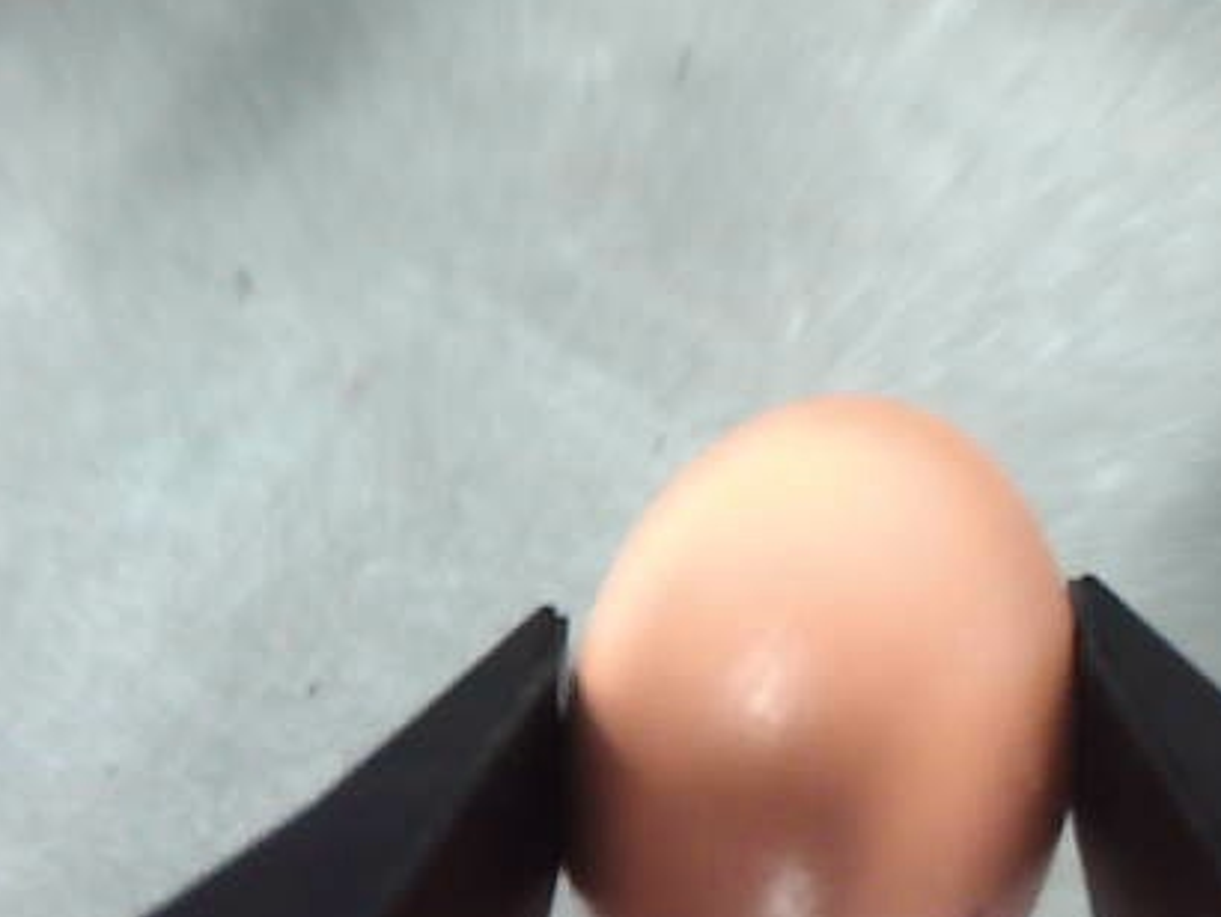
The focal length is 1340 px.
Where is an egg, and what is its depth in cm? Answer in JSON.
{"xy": [823, 698], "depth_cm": 9.3}
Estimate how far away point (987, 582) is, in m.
0.100
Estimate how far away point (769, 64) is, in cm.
32.6
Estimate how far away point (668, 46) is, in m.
0.332
